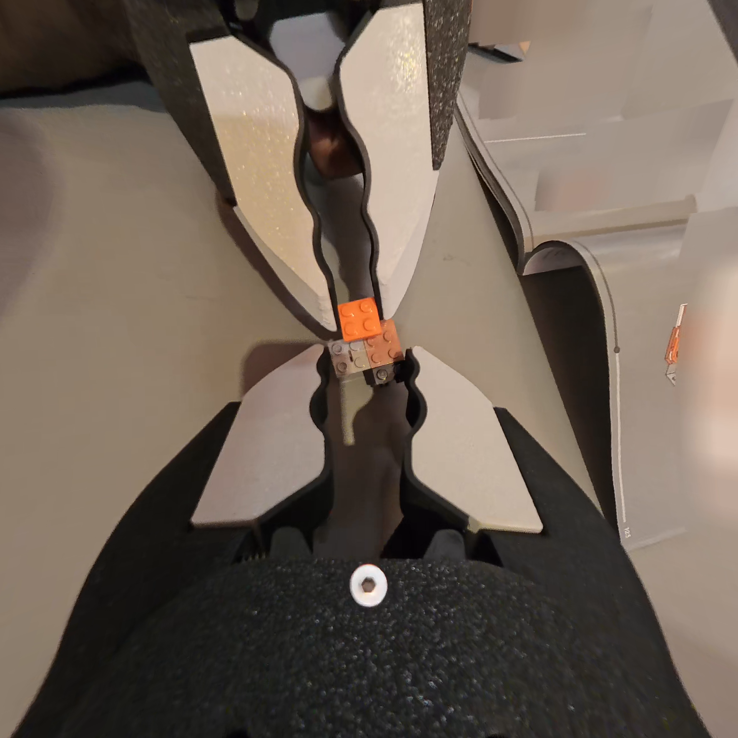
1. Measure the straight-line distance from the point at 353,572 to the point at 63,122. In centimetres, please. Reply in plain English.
The estimated distance from the point at 63,122 to the point at 353,572 is 28.1 centimetres.
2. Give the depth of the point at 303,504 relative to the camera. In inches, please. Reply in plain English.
The distance between the lens and the point at 303,504 is 2.7 inches.
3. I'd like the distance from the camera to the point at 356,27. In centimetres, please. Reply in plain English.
The point at 356,27 sits 9.7 centimetres from the camera.
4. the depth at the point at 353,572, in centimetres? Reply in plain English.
Relative to the camera, the point at 353,572 sits at a depth of 5.2 centimetres.
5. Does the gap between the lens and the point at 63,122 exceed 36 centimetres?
no
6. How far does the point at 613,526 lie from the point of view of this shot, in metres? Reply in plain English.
The depth of the point at 613,526 is 0.160 metres.
